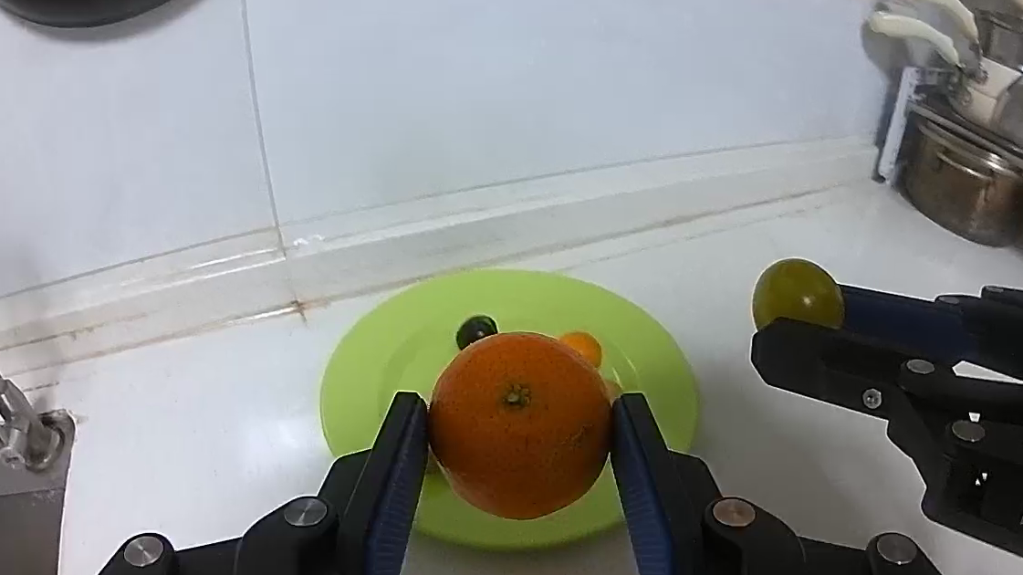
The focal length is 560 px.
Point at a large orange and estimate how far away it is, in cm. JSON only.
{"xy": [521, 437], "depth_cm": 10.4}
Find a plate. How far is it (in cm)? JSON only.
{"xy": [649, 367], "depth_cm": 33.4}
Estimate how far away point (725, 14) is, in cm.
43.5
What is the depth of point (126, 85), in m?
0.275
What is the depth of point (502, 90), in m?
0.394
